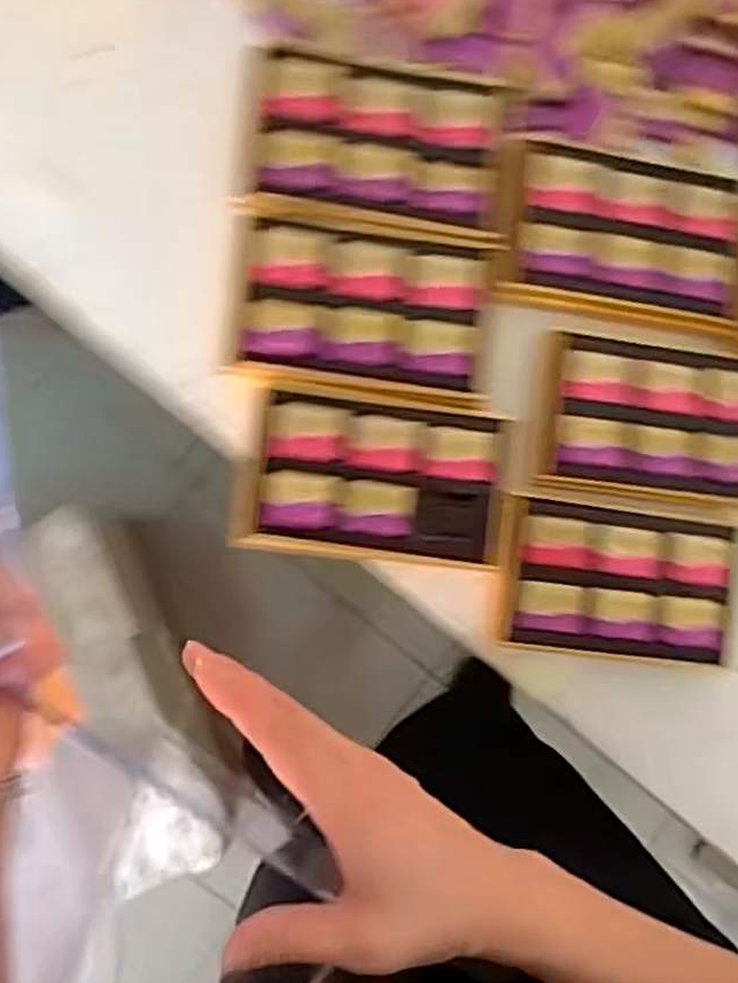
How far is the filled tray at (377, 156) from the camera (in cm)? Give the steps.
Edges: (248, 121), (503, 165)
True size ≈ 16.8 cm
Size in pixels = √((503 - 248)² + (165 - 121)²) = 259 px
Focal length ≈ 860 px
Distance = focal length · true size / size in pixels = 860 · 16.8 / 259 = 55.8 cm
